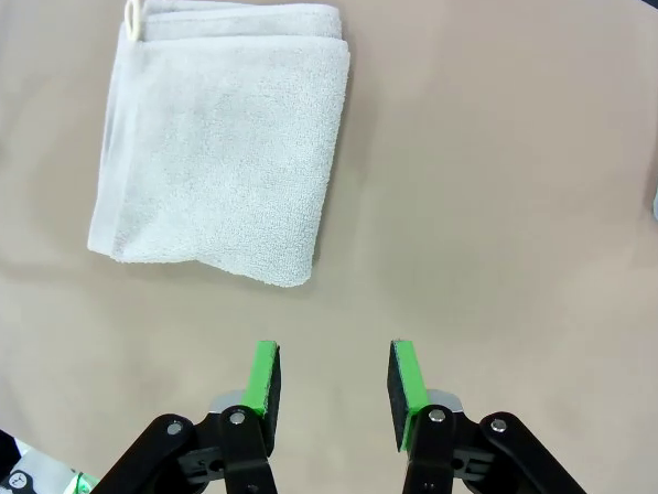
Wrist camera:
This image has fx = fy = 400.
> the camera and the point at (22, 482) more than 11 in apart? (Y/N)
Y
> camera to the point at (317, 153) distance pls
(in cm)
~26.6 cm
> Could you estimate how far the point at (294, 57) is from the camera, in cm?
~25.0 cm
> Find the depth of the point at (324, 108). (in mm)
~257 mm
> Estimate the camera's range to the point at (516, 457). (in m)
~0.083 m
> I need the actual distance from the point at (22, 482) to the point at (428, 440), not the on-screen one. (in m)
~0.755 m
